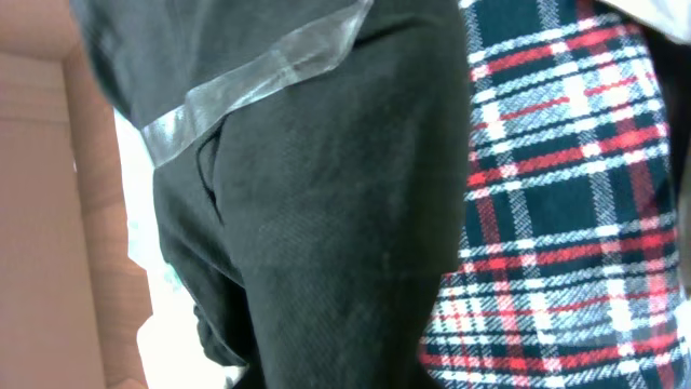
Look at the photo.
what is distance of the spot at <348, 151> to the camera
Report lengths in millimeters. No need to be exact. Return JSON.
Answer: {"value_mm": 99}
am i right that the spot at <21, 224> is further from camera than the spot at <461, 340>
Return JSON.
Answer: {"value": true}
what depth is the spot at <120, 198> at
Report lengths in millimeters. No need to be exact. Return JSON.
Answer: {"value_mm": 506}
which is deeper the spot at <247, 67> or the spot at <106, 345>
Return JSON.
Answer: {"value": "spot at <106, 345>"}
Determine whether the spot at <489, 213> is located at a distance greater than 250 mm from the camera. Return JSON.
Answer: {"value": false}
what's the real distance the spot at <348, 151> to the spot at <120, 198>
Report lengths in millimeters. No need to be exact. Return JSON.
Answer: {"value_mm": 520}
